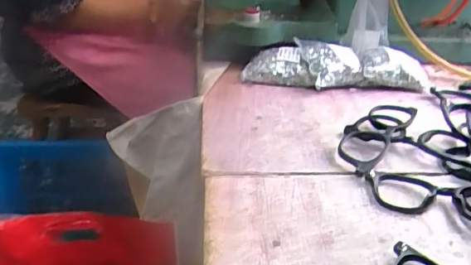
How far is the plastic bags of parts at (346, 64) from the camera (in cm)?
68.2
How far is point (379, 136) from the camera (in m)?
0.529
